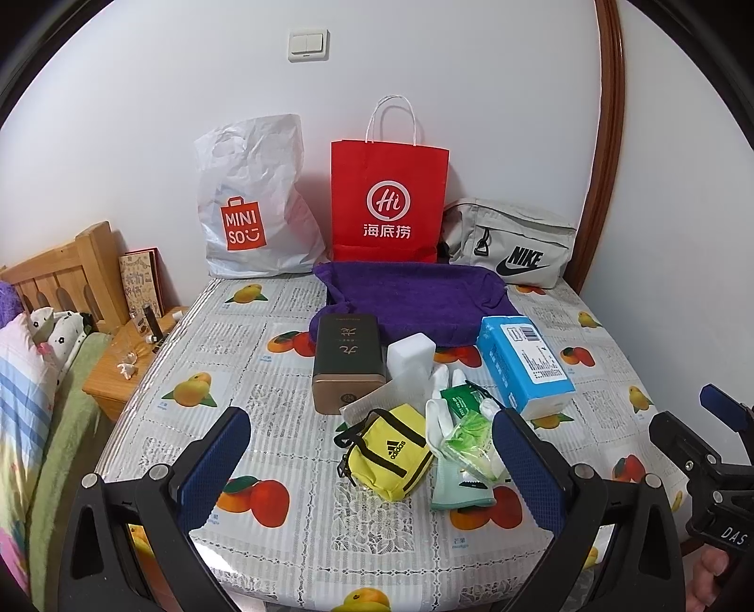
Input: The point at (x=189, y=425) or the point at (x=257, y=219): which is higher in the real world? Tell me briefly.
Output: It's the point at (x=257, y=219).
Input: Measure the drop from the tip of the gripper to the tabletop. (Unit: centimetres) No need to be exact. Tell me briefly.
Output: The drop is 19 cm.
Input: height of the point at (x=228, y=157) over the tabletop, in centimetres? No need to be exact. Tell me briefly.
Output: Its height is 26 cm.
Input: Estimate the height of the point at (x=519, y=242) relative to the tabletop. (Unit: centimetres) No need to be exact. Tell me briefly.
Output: It's 10 cm up.
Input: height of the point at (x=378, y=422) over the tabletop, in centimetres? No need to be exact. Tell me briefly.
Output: It's 3 cm up.
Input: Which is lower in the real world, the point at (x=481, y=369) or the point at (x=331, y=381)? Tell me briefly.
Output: The point at (x=481, y=369) is lower.
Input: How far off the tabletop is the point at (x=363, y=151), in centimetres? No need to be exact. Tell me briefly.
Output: It's 25 cm up.
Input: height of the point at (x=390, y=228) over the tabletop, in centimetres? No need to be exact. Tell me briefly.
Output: Its height is 10 cm.
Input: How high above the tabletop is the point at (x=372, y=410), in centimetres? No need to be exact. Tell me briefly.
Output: It's 3 cm up.
